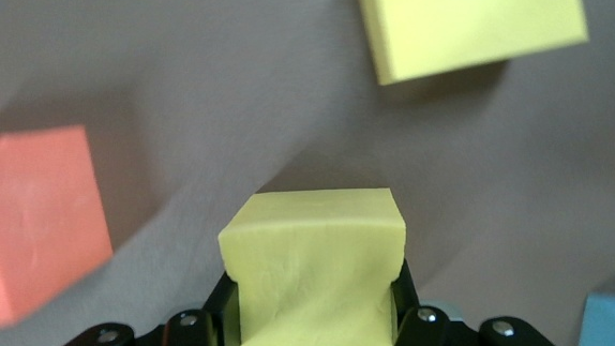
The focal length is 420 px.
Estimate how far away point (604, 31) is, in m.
0.187
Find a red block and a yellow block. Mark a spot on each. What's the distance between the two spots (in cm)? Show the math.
Red block: pixel (54, 226), depth ≈ 15.9 cm
Yellow block: pixel (313, 258), depth ≈ 13.1 cm
Offset across the image ≈ 10.3 cm
Depth offset = 15.9 − 13.1 = 2.8 cm
Total distance = √(offset across the image² + depth offset²) = √(10.3² + 2.8²) = 10.7 cm
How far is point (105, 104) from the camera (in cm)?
19.0
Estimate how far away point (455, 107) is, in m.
0.189
